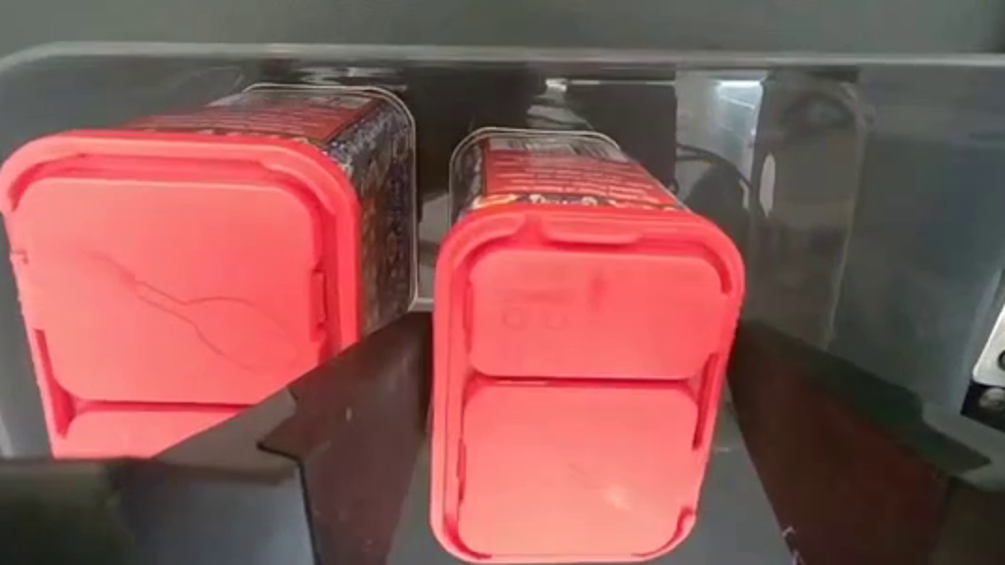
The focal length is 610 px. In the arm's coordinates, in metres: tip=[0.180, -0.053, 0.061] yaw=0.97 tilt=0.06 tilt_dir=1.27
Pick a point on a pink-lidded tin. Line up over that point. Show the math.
Pink-lidded tin: pixel (581, 384)
Where the gripper would land: (588, 335)
Offset right in the image ≈ -0.004 m
Offset up in the image ≈ 0.001 m
Image right, in the arm's axes = (cos(yaw), sin(yaw)) = (cos(0.97), sin(0.97)) = (0.565, 0.825)
Image up, in the arm's axes = (-sin(yaw), cos(yaw)) = (-0.825, 0.565)
Move = offset right * image right + offset up * image up = -0.004 * (0.565, 0.825) + 0.001 * (-0.825, 0.565) = (-0.003, -0.003) m
Target = tip + move = (0.180, -0.053) + (-0.003, -0.003) = (0.177, -0.056) m
Length of the move = sqrt((-0.003)^2 + (-0.003)^2) = 0.004 m
Lined up before moving (within 0.02 m)? 0.004 < 0.02, so yes
